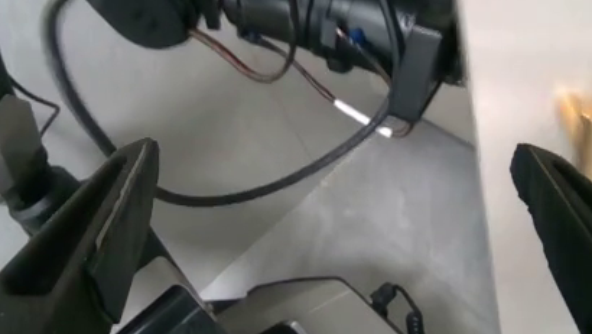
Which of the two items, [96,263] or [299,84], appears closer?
[96,263]

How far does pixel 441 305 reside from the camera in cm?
86.3

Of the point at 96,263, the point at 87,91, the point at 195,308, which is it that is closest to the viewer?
the point at 96,263

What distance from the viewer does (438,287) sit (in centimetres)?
88.5

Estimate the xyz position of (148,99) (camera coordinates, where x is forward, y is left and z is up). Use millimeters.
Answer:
(778, 242, 111)

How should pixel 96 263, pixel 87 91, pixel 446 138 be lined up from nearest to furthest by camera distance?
pixel 96 263, pixel 87 91, pixel 446 138

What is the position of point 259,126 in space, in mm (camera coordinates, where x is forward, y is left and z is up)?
(933, 72, 79)

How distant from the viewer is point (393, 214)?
3.310 feet

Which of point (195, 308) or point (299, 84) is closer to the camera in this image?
point (195, 308)

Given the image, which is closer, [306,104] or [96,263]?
[96,263]

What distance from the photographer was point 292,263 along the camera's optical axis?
1032mm

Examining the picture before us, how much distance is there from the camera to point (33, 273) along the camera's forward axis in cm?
9.6

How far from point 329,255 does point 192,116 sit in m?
0.414

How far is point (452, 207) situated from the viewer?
3.167ft

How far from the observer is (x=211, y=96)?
0.837 metres

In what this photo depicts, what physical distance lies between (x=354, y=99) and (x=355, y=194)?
214 millimetres

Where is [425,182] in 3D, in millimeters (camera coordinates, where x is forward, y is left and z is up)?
(1023, -280, -35)

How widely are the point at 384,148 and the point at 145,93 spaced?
576mm

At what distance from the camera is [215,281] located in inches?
42.81

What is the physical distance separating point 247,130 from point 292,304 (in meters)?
0.369

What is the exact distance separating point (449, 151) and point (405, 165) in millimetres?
102

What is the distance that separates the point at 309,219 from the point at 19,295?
100.1 cm

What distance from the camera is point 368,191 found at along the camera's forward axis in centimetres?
106.6
